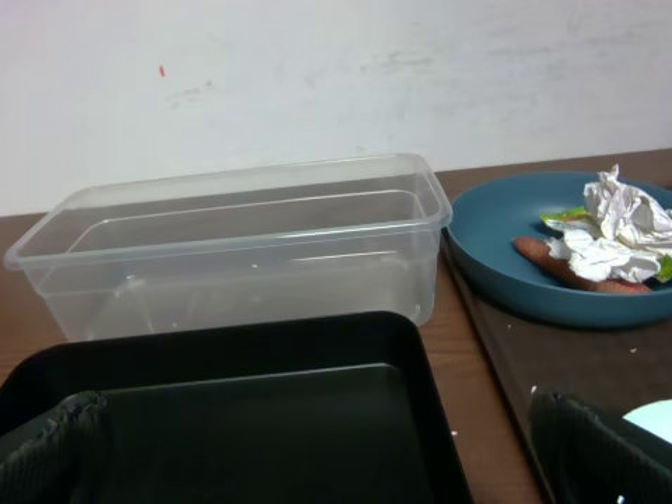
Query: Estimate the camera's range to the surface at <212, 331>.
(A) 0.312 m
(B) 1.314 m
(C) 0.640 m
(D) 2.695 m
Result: A
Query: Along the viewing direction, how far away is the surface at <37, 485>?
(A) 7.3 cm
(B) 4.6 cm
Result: A
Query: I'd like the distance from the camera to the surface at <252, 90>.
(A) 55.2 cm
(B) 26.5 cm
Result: A
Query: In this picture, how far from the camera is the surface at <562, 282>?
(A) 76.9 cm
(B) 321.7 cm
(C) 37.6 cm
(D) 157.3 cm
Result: C
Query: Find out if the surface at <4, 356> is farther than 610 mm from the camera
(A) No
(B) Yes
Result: A
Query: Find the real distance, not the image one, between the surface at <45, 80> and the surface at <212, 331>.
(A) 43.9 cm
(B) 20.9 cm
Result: A
